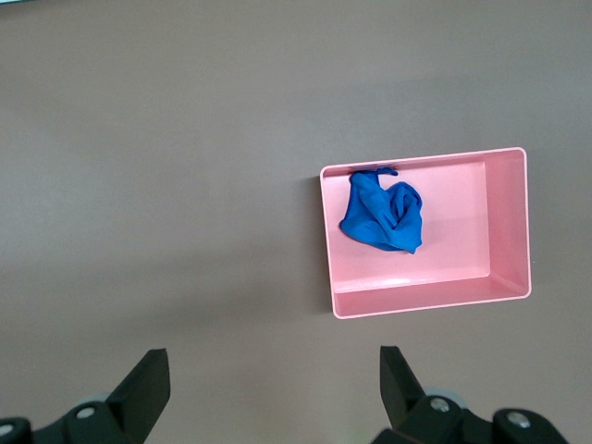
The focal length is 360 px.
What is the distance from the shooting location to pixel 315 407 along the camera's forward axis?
0.686 meters

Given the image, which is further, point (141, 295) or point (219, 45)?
point (141, 295)

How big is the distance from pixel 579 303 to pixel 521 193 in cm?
29.0

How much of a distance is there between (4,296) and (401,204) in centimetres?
73.7

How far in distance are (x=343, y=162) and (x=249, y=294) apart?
0.296 m

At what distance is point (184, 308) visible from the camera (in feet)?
2.165

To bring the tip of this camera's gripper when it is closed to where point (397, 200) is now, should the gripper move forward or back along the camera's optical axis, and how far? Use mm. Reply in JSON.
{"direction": "forward", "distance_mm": 459}

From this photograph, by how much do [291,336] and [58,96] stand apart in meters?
0.594

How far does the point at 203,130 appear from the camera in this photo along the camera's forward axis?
0.628 meters

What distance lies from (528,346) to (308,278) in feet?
1.467

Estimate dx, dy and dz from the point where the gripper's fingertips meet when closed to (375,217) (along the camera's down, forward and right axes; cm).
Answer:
(-6.9, 43.7, 14.0)

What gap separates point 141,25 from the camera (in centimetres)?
60.7

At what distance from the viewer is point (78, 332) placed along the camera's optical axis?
2.164 feet

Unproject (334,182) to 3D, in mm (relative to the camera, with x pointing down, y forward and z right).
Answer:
(-73, 643, 65)

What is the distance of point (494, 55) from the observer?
626mm

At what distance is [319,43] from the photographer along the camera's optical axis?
2.024 feet

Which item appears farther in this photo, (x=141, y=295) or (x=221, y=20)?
(x=141, y=295)

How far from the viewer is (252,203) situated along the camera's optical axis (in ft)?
2.109

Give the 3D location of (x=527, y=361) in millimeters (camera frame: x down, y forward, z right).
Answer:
(267, 687, 445)

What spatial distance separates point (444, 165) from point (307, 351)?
0.427 meters

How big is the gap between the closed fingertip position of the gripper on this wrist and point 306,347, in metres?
0.539

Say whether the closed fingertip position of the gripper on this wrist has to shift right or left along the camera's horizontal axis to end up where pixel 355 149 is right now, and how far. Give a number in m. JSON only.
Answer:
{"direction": "right", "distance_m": 0.113}

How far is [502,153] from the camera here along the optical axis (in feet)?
1.875

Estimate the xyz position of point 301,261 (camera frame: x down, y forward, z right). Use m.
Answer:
(0.069, 0.656, 0.005)
